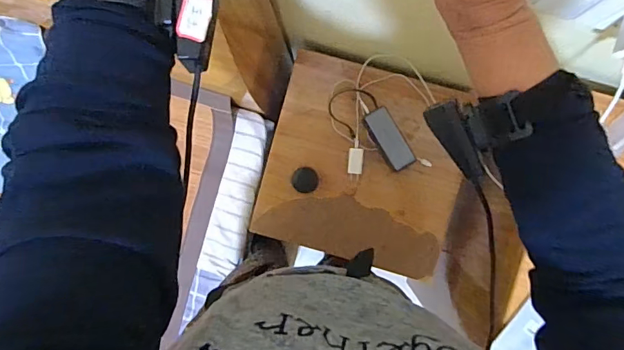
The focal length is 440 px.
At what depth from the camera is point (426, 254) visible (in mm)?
912

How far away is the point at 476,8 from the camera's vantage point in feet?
1.041

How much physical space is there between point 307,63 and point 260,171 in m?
0.247

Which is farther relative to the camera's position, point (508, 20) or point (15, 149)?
point (508, 20)

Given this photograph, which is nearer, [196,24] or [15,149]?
[15,149]

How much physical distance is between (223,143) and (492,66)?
2.228ft

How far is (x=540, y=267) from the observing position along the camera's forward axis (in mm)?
353

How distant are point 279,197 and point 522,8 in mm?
649

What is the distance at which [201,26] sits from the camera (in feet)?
1.100

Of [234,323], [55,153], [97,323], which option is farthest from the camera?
[234,323]

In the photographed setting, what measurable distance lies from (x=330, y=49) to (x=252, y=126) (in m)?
0.241

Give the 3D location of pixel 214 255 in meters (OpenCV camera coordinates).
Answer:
(-0.209, 0.173, 0.951)

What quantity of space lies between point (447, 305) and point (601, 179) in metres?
0.978

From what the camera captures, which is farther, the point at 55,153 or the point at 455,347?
the point at 455,347

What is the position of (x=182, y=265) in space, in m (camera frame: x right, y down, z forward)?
(-0.272, 0.191, 0.927)

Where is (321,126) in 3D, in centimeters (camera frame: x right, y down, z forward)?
(2.0, -9.9, 89.8)

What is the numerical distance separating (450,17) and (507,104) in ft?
0.256

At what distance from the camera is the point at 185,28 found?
32.9 cm

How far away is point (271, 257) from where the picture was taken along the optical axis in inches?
36.67

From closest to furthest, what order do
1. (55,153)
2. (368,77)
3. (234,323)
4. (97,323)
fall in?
(97,323) → (55,153) → (234,323) → (368,77)

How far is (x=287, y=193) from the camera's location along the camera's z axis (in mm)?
910

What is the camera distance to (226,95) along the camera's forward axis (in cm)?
87.1

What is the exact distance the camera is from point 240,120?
947 millimetres
